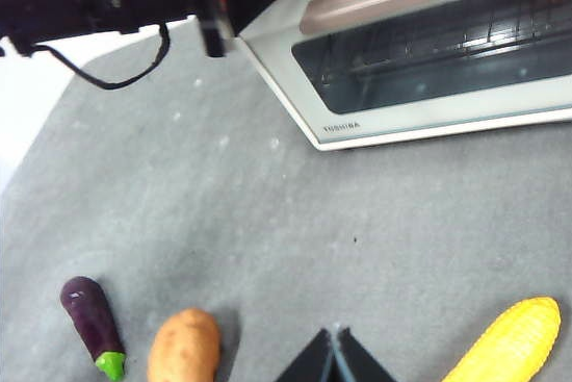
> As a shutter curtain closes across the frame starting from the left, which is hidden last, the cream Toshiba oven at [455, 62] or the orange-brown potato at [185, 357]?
the cream Toshiba oven
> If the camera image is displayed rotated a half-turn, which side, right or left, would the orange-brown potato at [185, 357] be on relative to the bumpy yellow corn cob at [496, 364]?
right
